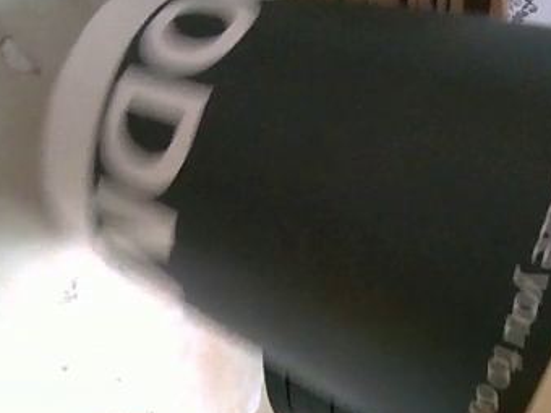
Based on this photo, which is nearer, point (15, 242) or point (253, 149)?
point (253, 149)

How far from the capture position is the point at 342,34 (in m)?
0.108

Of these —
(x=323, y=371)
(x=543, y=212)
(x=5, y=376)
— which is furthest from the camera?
(x=5, y=376)

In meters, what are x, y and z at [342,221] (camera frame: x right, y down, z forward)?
(0.010, 0.002, 0.094)

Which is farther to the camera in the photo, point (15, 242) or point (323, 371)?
point (15, 242)

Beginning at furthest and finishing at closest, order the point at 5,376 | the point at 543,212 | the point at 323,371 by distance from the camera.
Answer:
1. the point at 5,376
2. the point at 323,371
3. the point at 543,212

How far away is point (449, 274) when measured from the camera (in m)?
0.087

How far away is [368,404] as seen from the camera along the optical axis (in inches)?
4.07

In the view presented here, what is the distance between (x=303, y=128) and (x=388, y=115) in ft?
0.043

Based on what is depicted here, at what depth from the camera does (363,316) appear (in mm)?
94

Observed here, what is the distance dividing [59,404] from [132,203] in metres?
0.057

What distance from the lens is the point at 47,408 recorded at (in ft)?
0.453

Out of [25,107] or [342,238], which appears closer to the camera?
[342,238]

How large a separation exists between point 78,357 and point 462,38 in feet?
0.353

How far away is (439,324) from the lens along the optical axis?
3.47 inches

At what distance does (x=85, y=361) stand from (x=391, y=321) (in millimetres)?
86

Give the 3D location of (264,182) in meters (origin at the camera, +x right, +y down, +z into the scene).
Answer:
(-0.002, -0.004, 0.100)

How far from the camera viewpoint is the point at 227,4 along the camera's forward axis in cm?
12.1

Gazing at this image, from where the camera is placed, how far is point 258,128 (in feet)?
0.336

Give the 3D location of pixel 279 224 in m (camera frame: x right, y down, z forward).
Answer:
(0.001, 0.003, 0.099)

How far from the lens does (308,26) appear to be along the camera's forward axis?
4.38 inches

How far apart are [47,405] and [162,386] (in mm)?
47

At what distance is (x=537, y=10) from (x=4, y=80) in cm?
58.4
